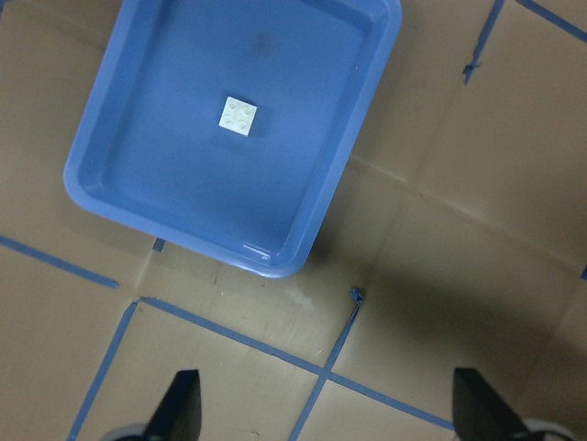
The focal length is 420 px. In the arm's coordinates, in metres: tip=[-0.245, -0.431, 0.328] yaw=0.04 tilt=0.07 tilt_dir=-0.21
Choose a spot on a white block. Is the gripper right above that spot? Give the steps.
White block: at (237, 117)
Going straight down, the gripper lands at: (287, 237)
Gap right in the picture ≈ -0.053 m
Gap up in the picture ≈ 0.134 m
Picture right, in the arm's axes = (cos(yaw), sin(yaw)) = (cos(0.04), sin(0.04)) = (0.999, 0.040)
Picture up, in the arm's axes = (-sin(yaw), cos(yaw)) = (-0.040, 0.999)
Move = gap right × picture right + gap up × picture up = -0.053 × (0.999, 0.040) + 0.134 × (-0.040, 0.999) = (-0.058, 0.132) m
Target = tip + move = (-0.245, -0.431) + (-0.058, 0.132) = (-0.303, -0.299) m
Length of the move = √((-0.058)² + 0.132²) = 0.144 m
Lined up (within 0.02 m)? 0.144 ≥ 0.02, so no
